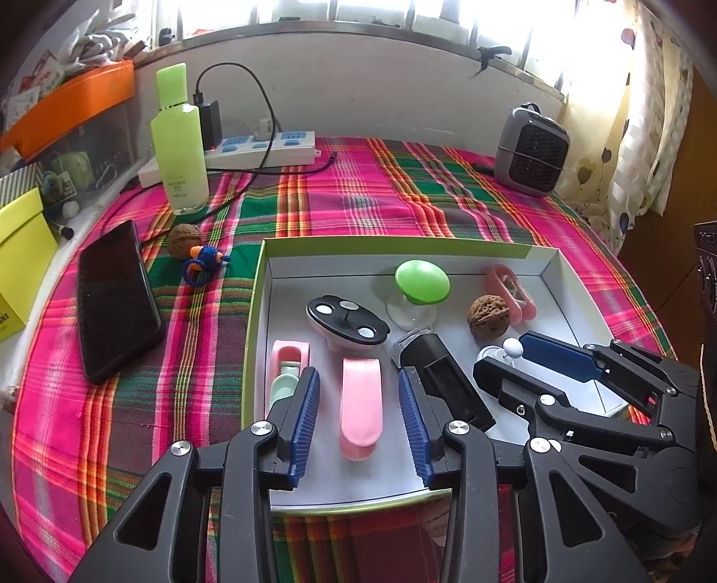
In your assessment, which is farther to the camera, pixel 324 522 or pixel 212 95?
pixel 212 95

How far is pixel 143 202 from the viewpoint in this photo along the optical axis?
250 mm

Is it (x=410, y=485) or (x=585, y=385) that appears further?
(x=585, y=385)

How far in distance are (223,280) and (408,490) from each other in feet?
0.57

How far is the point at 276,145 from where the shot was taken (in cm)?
29.4

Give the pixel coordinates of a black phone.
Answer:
(117,301)

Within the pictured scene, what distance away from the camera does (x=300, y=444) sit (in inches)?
3.07

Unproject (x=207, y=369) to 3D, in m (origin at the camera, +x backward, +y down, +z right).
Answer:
(-0.140, 0.037, -0.088)

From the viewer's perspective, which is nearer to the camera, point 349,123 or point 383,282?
point 383,282

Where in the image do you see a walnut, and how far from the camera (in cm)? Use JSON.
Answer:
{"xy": [489, 316], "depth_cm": 15.5}

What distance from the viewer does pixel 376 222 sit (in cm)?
24.0

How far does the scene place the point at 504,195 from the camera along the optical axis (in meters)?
0.33

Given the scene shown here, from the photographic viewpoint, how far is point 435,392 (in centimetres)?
12.5

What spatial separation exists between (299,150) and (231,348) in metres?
0.26

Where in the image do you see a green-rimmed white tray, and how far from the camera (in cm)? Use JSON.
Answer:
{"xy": [256, 323], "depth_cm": 13.2}

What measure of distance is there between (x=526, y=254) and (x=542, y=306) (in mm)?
45

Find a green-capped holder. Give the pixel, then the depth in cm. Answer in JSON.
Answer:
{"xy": [421, 280], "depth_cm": 15.4}

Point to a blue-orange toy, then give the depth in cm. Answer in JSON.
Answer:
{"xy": [202, 265], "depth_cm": 16.9}

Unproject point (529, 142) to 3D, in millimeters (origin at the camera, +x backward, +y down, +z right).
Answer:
(-285, -230, 241)

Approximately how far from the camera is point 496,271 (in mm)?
191

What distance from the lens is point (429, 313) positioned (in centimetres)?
17.6

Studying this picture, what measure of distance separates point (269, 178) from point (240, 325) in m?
0.20

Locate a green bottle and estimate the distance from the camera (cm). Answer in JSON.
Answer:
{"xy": [179, 144], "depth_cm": 17.8}
